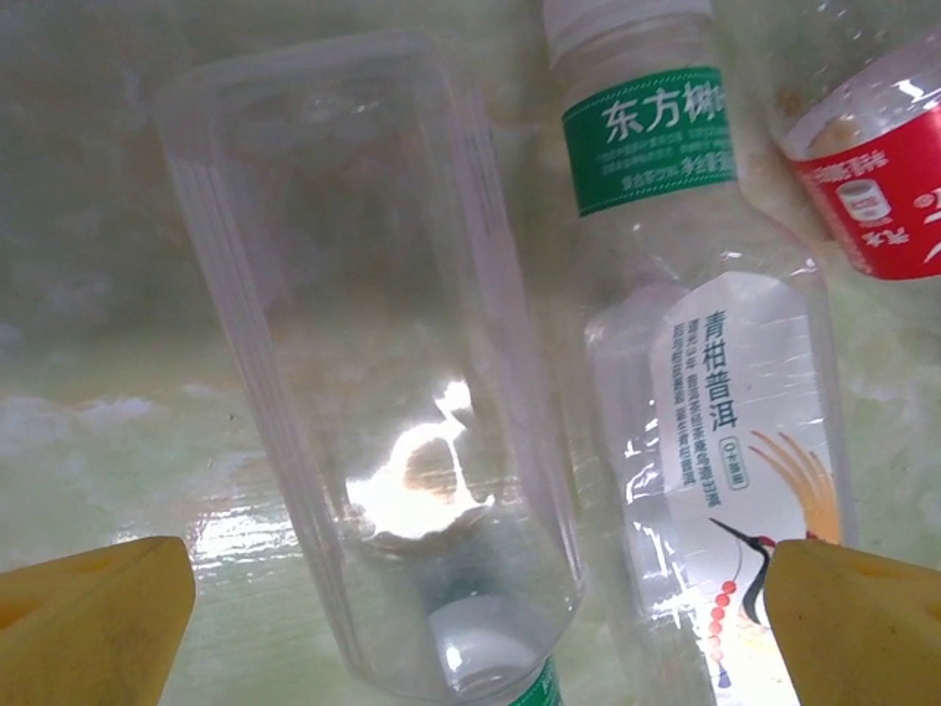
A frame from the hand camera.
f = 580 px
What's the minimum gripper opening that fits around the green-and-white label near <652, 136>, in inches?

1.5 inches

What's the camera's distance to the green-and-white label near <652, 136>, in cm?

13.4 centimetres

